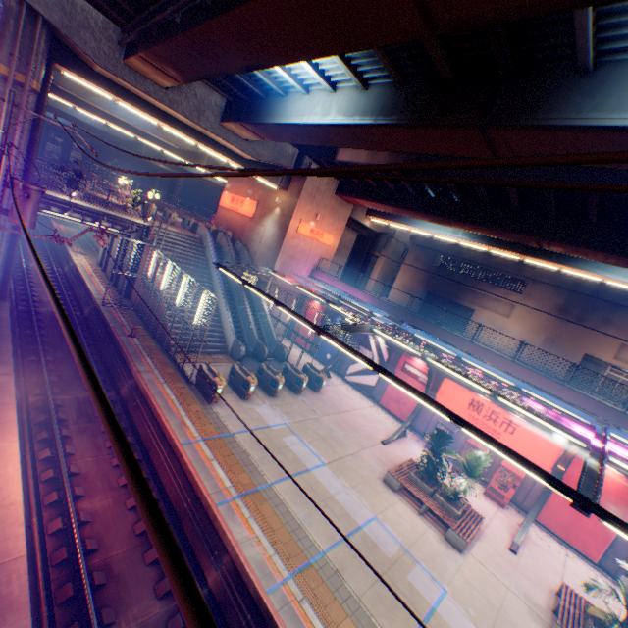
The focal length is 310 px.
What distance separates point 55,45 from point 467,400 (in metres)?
28.4

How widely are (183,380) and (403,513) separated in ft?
40.3

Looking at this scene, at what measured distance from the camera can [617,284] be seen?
19672 mm

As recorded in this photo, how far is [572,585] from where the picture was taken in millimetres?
13141

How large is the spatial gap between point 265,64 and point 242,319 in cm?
1696

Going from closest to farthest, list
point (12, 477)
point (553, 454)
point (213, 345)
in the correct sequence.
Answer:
point (12, 477) → point (553, 454) → point (213, 345)

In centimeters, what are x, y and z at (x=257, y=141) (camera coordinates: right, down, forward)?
(-389, -1188, 2166)

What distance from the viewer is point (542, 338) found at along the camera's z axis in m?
34.0

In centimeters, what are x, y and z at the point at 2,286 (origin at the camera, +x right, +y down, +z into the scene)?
(-1694, -152, 1708)

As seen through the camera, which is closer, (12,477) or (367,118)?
(12,477)

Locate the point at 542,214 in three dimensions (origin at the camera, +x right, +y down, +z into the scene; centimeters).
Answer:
(1254, -548, 1727)

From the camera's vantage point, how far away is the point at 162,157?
50625 millimetres

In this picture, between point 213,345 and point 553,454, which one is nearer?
point 553,454

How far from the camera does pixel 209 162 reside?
3478cm

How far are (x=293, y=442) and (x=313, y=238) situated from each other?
59.7 ft

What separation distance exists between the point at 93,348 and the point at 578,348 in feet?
138

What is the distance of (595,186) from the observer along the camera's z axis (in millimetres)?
1513

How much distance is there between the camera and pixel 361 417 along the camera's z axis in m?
20.4

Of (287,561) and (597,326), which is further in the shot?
(597,326)

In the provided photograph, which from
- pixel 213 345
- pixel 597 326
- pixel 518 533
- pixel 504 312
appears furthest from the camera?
pixel 504 312

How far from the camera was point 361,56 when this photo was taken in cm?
1080

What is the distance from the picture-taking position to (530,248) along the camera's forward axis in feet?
72.4

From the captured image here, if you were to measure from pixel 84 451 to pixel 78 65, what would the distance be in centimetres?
1826
